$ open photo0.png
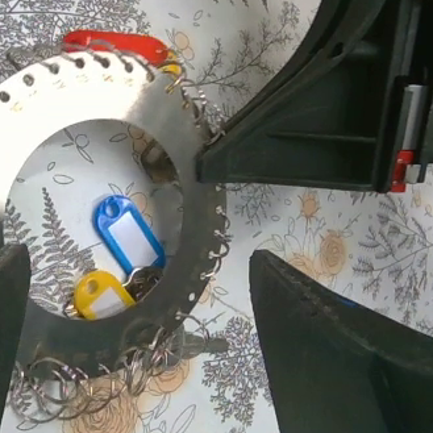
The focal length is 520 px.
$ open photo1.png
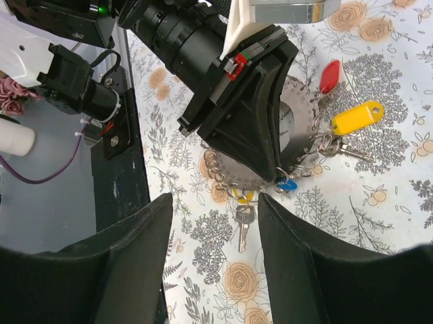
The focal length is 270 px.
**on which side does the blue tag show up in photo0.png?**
left

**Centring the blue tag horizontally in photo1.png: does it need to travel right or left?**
left

